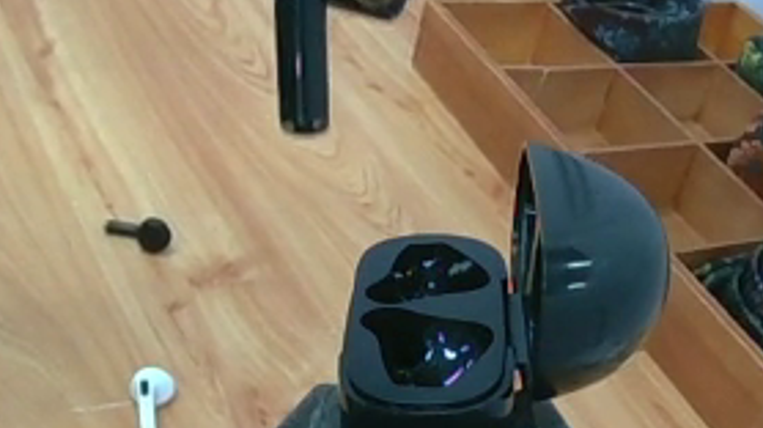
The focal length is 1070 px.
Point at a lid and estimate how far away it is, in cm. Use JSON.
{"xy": [585, 240], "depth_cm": 12.1}
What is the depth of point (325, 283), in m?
0.504
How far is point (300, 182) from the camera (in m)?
0.563
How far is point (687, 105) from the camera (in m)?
0.676
